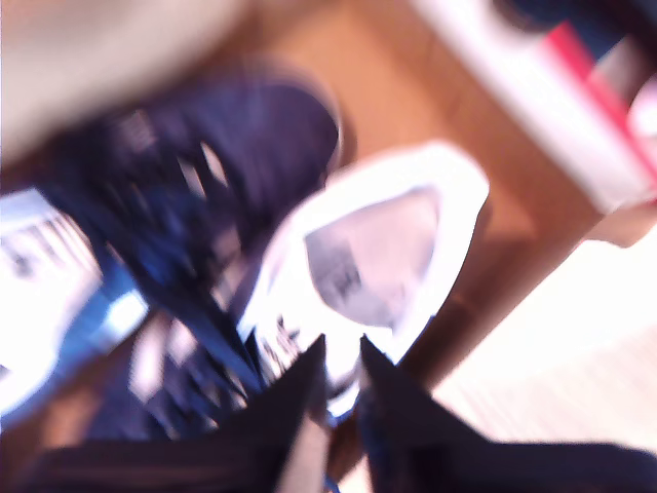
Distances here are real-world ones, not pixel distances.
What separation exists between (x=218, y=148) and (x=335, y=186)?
6.5cm

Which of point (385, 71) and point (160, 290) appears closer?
point (160, 290)

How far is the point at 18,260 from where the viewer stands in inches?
7.87

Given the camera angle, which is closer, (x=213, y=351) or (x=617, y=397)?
(x=213, y=351)

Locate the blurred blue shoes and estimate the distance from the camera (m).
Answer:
[235, 235], 0.232 m

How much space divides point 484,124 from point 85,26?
7.76 inches

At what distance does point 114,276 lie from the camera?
20.8cm

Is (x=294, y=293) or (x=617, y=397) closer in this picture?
(x=294, y=293)

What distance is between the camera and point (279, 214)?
0.245 metres

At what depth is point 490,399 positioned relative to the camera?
288mm

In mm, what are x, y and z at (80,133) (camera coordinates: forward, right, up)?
(230, -124, 56)

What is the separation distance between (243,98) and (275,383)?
0.189m

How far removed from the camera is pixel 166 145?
9.16 inches

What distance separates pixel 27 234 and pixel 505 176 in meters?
0.246

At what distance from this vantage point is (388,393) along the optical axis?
9.4 centimetres

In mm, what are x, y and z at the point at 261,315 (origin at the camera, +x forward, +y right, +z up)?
(203, -32, -30)

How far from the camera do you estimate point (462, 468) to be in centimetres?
5.4

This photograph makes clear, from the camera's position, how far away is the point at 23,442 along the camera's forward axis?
25.7cm
